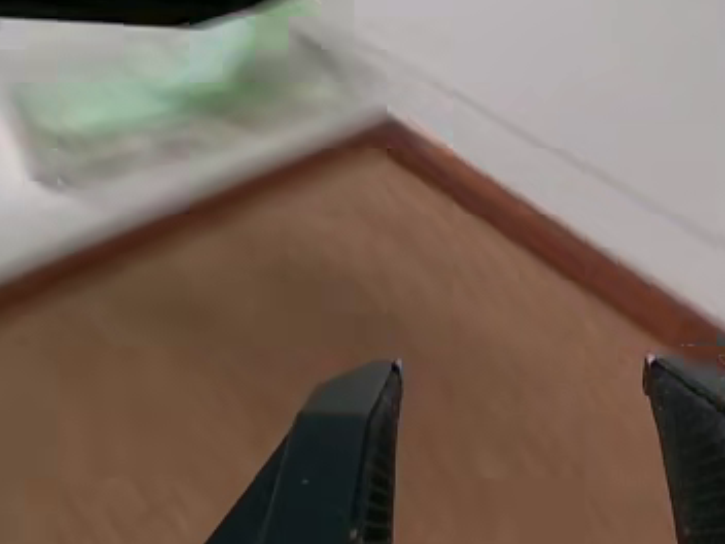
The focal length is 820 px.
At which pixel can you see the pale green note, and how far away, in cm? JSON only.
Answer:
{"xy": [176, 85], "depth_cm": 39.9}

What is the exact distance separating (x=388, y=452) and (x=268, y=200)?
0.815ft

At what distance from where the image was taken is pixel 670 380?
0.289 ft

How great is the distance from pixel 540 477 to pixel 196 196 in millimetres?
181

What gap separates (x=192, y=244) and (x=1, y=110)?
0.549 feet

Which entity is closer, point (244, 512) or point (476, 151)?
point (244, 512)

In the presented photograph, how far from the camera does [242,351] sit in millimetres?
252

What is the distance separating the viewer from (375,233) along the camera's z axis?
0.30 meters

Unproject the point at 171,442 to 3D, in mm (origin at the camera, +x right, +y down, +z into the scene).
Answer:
(-52, 47, 225)

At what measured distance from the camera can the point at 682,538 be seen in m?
0.08

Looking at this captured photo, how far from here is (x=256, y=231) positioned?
306 millimetres

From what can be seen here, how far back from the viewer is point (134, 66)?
41.6cm

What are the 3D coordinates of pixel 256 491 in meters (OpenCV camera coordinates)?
(-0.009, 0.019, 0.071)

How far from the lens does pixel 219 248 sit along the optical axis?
301 mm

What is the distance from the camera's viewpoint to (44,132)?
39.1 centimetres

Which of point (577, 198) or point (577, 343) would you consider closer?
point (577, 343)

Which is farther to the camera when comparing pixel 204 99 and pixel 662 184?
pixel 204 99

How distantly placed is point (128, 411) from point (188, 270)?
6.7cm

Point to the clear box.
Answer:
[38,151]
